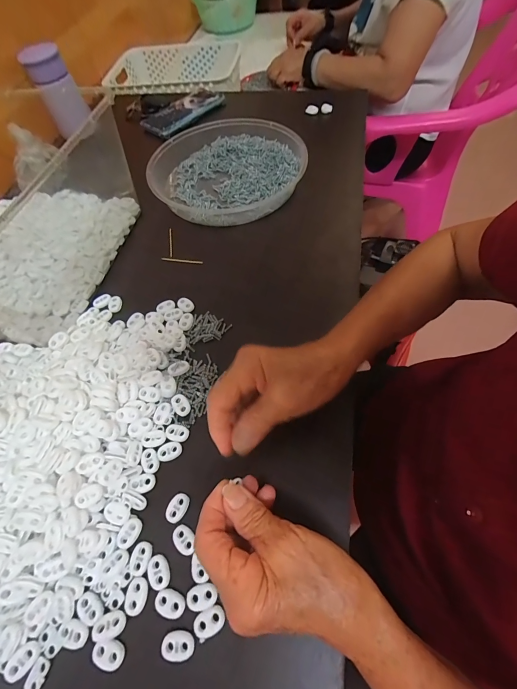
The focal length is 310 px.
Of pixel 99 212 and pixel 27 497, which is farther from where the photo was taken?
pixel 99 212

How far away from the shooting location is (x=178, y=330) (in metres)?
0.35

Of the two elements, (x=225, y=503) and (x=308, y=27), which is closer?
(x=225, y=503)

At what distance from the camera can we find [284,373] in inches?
8.56

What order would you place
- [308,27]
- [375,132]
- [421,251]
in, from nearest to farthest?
1. [421,251]
2. [375,132]
3. [308,27]

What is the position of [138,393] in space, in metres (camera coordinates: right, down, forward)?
(-0.119, 0.049, 0.306)

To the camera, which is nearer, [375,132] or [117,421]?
[117,421]

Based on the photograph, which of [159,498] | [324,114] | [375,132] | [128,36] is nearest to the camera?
[159,498]

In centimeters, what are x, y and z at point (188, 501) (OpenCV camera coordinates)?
(-6.0, 13.4, 26.2)

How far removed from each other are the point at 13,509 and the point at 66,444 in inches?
2.38

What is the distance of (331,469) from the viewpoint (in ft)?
0.89

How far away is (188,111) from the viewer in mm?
597

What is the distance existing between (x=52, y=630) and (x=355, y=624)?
22.2 cm

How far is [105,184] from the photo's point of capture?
0.50 meters

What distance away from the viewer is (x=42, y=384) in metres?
0.30

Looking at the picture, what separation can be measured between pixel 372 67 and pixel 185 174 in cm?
53.4

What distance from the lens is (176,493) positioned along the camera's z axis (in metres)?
0.27

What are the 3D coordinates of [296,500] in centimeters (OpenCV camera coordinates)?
(3.2, 13.3, 26.1)

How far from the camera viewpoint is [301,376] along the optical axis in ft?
0.71

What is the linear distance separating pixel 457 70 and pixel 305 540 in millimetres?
1207

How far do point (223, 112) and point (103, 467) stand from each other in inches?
26.86

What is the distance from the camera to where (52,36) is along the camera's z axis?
60.9 cm

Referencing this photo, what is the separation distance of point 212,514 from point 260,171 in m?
0.46
